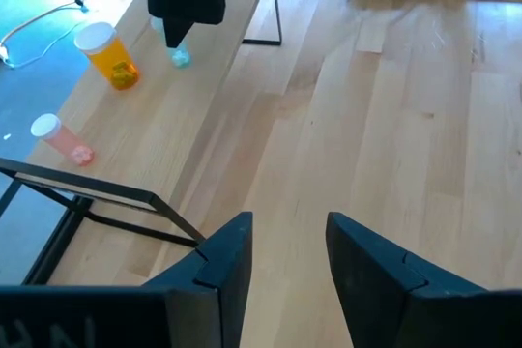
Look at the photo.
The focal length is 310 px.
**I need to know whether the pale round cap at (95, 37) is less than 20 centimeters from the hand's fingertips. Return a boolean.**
false

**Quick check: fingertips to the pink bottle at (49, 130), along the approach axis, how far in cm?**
19 centimeters

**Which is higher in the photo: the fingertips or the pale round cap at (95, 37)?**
the pale round cap at (95, 37)

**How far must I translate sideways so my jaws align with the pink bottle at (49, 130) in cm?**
left by 21 centimeters

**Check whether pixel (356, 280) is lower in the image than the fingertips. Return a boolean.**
true

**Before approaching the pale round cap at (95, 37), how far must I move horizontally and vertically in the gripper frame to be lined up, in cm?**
left by 19 centimeters and up by 8 centimeters

